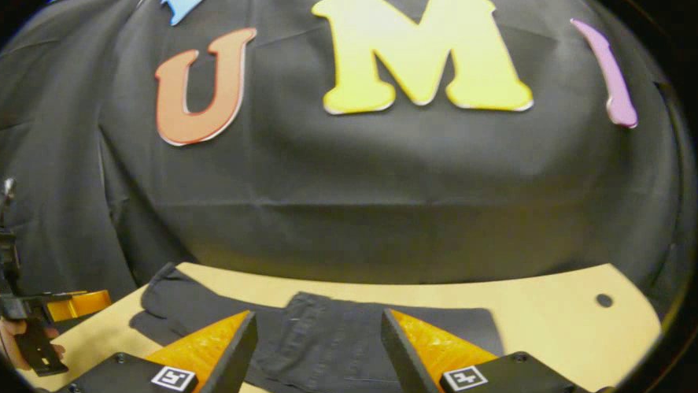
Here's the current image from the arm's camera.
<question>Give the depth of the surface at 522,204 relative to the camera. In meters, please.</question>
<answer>0.394 meters</answer>
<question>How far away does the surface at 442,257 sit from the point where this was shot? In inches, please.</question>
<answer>18.1 inches</answer>
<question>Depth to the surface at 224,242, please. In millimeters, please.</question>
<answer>545 millimeters</answer>
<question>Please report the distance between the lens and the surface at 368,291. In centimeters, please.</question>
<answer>47.7 centimeters</answer>
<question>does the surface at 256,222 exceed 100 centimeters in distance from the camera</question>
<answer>no</answer>
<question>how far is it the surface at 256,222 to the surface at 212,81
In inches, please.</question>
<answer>15.8 inches</answer>
